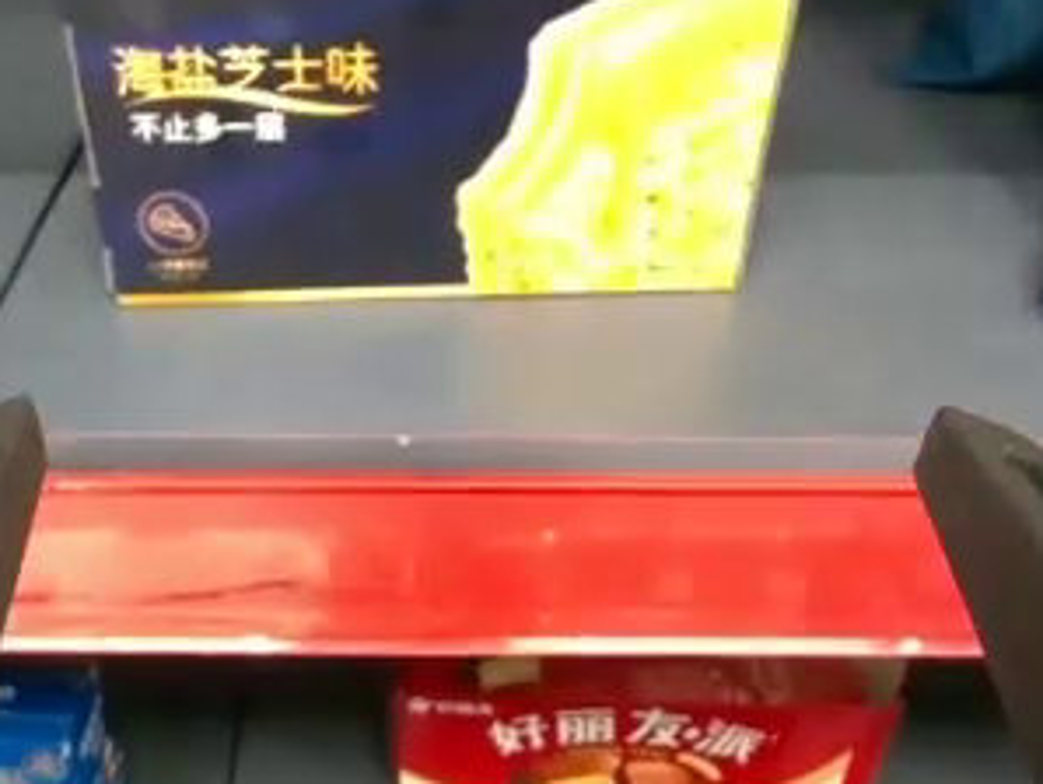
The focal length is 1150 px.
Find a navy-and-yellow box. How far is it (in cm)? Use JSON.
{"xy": [432, 75], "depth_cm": 29.6}
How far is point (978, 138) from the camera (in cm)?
43.5
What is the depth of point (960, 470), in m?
0.114
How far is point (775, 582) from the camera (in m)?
0.282
